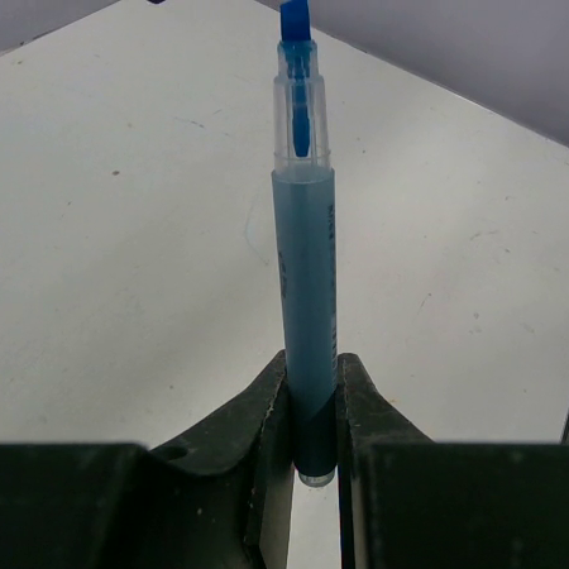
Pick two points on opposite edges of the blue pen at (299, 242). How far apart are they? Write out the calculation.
True size ≈ 1.0 cm
Opposite edges: (277, 244), (333, 241)
Apparent size = √((333 − 277)² + (244 − 241)²) = 56 px
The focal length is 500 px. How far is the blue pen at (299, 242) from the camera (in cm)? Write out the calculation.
Depth = focal length × true size / apparent size = 500 × 1.0 / 56 = 8.9 cm
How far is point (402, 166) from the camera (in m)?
0.570
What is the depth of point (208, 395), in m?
0.382
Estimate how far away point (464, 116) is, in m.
0.645
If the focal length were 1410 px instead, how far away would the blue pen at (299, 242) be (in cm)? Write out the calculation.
Depth = focal length × true size / apparent size = 1410 × 1.0 / 56 = 25.2 cm
